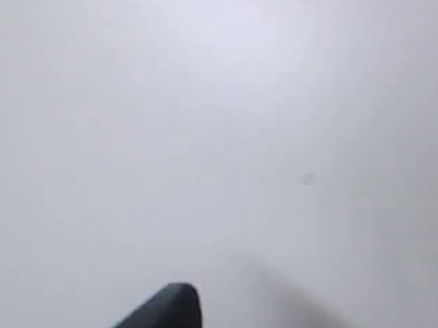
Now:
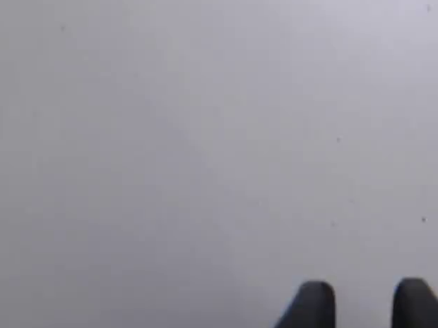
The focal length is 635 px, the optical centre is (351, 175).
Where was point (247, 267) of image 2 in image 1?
out of view
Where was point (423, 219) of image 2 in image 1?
out of view
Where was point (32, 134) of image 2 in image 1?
out of view
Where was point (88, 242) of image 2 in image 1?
out of view
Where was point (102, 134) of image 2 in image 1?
out of view
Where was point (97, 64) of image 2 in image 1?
out of view
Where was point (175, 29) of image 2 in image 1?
out of view
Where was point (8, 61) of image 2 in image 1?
out of view
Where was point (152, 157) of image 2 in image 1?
out of view
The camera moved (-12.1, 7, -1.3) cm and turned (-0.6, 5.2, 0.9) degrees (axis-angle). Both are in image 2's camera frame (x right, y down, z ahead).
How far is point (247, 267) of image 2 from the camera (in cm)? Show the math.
Same point in image 1: out of view, so can't triangulate
Depth by eye ≈ 17.2 cm
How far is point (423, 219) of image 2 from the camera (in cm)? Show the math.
Same point in image 1: out of view, so can't triangulate
Depth by eye ≈ 16.9 cm
